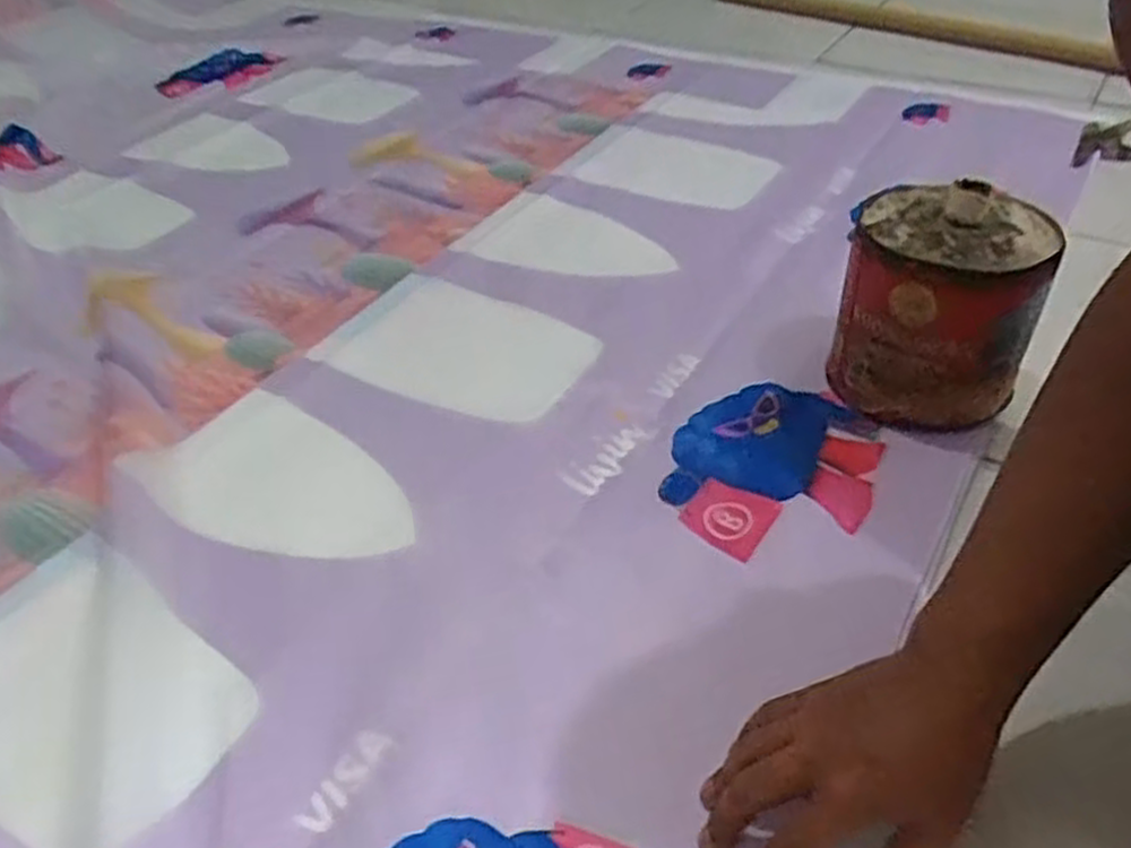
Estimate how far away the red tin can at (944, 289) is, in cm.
71.2
